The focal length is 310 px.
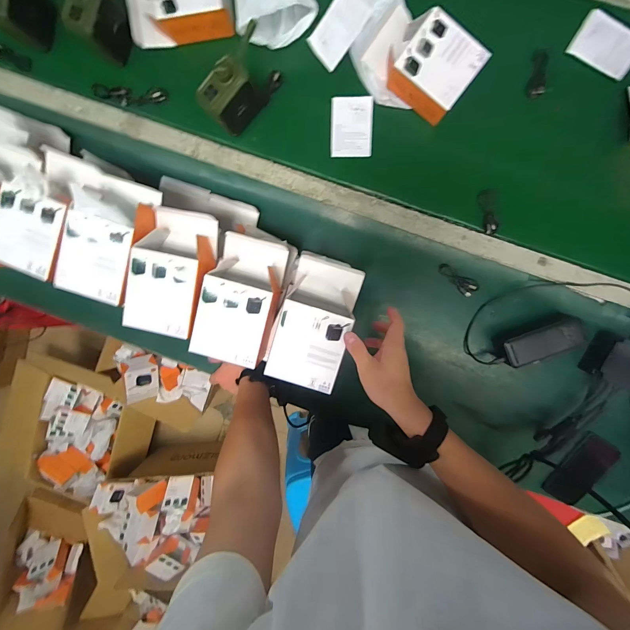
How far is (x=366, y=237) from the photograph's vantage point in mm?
571

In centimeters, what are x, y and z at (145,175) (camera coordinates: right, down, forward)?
(-32.4, -26.6, 58.1)

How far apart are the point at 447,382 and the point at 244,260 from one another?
443 mm

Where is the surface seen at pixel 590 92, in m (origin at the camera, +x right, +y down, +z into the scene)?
(0.480, -0.388, 0.534)

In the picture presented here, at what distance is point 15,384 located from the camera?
4.316 feet

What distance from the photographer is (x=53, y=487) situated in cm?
132.9

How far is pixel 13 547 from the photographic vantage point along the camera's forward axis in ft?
4.39

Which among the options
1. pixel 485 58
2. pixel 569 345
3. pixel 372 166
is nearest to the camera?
pixel 485 58

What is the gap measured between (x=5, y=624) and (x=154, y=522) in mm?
918

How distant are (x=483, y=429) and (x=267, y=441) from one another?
1.453 feet

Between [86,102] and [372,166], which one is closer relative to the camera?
[86,102]

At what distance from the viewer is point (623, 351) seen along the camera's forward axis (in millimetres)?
518

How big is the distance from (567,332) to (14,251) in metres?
0.86

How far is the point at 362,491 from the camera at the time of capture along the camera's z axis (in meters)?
0.33

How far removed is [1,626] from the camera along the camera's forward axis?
51.18 inches

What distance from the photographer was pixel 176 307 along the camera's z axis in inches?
16.58

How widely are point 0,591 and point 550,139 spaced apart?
250.5cm

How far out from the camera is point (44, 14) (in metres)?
0.56

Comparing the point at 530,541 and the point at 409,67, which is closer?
the point at 530,541

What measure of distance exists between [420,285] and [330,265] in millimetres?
221

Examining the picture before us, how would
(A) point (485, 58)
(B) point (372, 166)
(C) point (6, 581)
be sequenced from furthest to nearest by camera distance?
(C) point (6, 581), (B) point (372, 166), (A) point (485, 58)

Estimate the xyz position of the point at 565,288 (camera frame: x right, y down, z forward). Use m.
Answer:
(0.455, -0.049, 0.561)

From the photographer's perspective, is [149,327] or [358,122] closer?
[149,327]
